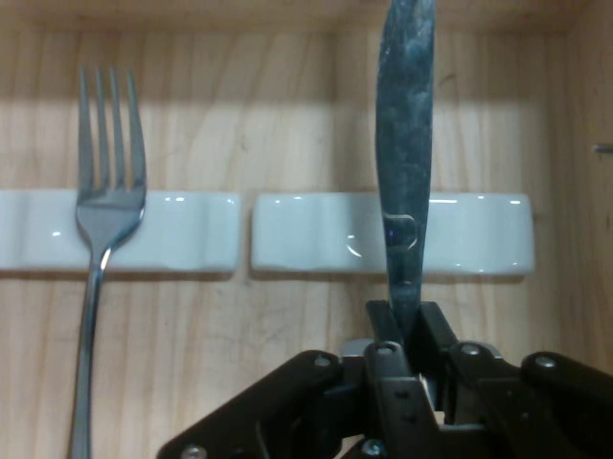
Which is the more distant of the fork at [105, 210] and the knife at [404, 143]?
the fork

camera to pixel [338, 380] distance pls
around 5.2 inches

Distance from the knife at [404, 143] to the fork at [105, 210]?
around 5.2 inches

the depth at pixel [103, 109]?
around 10.3 inches

